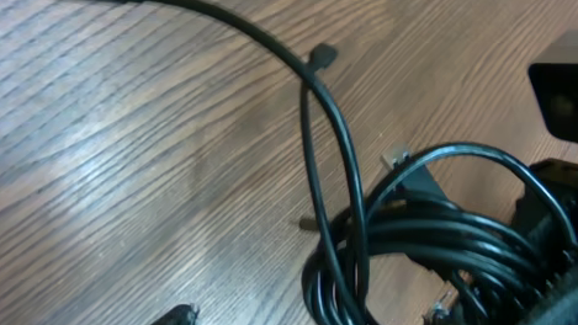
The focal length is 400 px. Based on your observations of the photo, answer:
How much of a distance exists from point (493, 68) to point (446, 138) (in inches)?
4.97

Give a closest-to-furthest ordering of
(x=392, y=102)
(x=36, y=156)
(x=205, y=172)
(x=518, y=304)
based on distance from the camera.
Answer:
1. (x=518, y=304)
2. (x=36, y=156)
3. (x=205, y=172)
4. (x=392, y=102)

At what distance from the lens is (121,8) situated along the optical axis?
252 millimetres

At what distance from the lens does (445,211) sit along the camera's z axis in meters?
0.148

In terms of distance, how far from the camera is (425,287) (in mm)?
392

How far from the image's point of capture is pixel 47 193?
0.227 m

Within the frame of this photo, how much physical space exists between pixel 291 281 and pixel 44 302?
0.530 feet

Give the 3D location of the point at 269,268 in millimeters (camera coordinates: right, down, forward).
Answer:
(-14, 80, 298)

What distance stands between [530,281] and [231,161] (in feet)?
0.651

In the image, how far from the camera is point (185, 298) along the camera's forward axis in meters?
0.264

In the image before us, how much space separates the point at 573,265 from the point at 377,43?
0.272 metres

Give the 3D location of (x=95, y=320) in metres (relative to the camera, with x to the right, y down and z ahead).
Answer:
(-0.113, 0.093, 0.236)

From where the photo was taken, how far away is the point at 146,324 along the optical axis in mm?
251

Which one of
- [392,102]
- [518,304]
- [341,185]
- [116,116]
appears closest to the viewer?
[518,304]

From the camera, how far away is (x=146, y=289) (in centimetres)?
25.2

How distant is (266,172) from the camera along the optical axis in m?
0.300

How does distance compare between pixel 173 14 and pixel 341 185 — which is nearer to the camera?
pixel 173 14

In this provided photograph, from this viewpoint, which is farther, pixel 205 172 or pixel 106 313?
pixel 205 172

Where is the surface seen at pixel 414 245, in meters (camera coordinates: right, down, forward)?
(0.047, 0.031, 0.146)

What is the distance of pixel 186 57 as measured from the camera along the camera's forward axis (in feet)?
0.890

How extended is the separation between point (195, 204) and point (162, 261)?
42 millimetres

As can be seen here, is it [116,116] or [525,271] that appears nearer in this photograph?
[525,271]

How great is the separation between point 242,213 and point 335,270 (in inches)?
5.82
